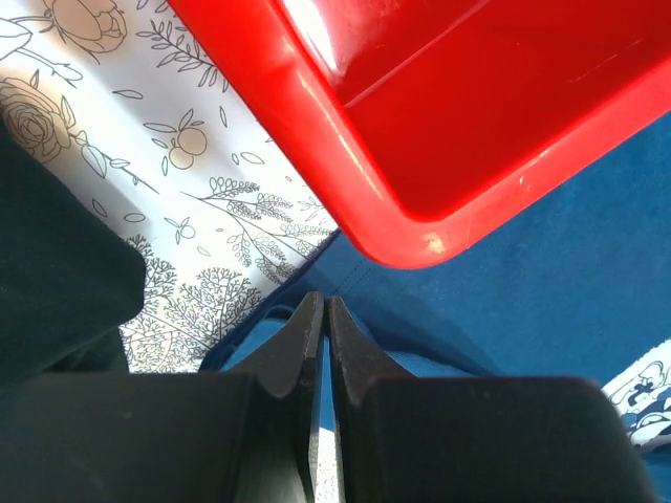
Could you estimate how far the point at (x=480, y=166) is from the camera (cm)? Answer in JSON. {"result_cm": 9.6}
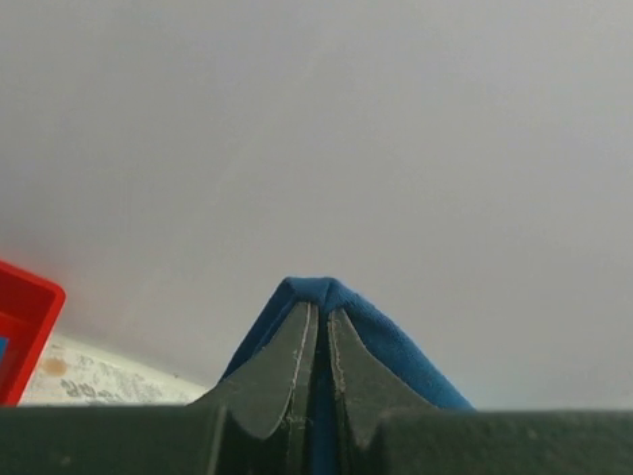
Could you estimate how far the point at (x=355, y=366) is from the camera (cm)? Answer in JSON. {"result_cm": 9.5}
